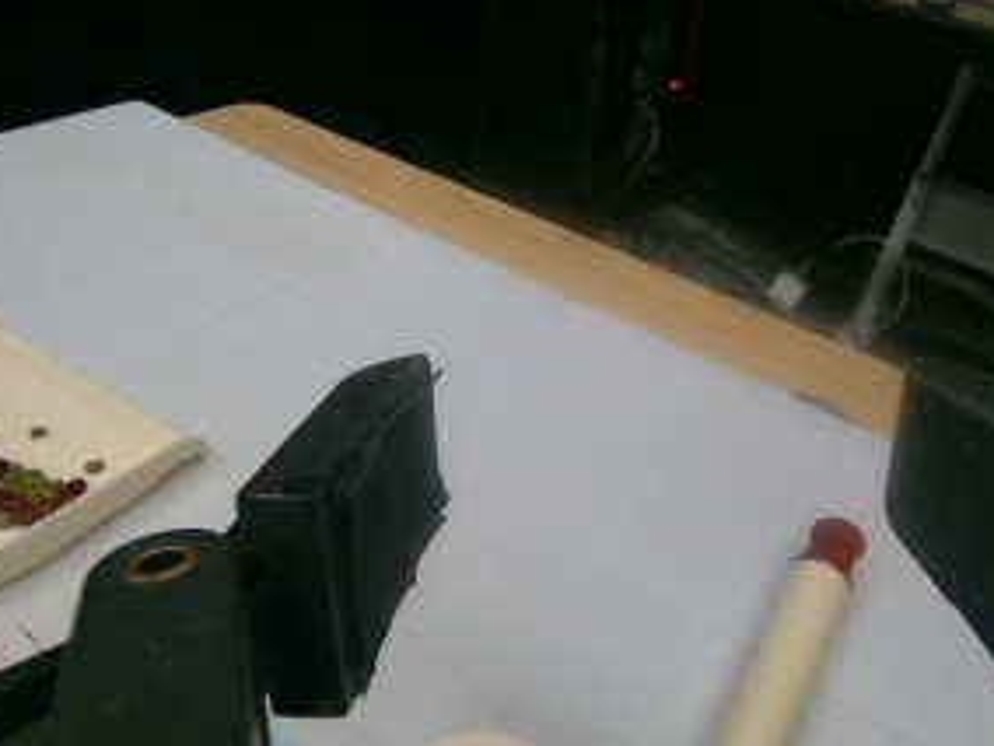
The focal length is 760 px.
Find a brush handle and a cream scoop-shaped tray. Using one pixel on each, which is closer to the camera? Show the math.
Brush handle: at (778, 681), depth: about 24.4 cm
Cream scoop-shaped tray: at (1, 404), depth: about 31.5 cm
Comparison: 24.4 < 31.5
Answer: brush handle
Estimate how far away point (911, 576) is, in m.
0.309
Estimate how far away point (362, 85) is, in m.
1.459
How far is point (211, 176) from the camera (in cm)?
49.3
